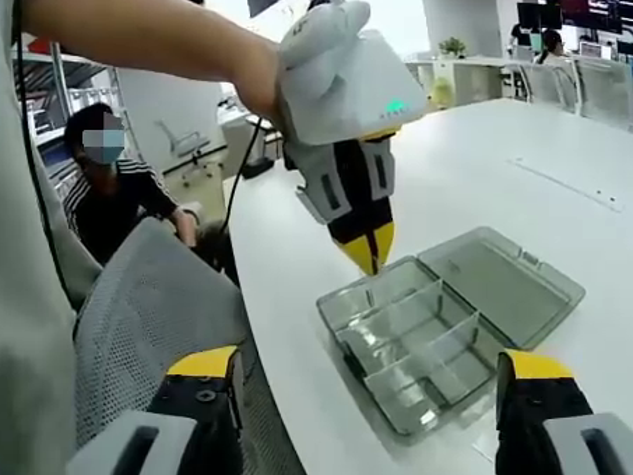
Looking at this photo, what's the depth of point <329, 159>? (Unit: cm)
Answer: In this image, the depth of point <329, 159> is roughly 19.7 centimetres.
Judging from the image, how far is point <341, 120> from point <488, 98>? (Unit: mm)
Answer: Straight-line distance, point <341, 120> to point <488, 98>: 4681 millimetres.
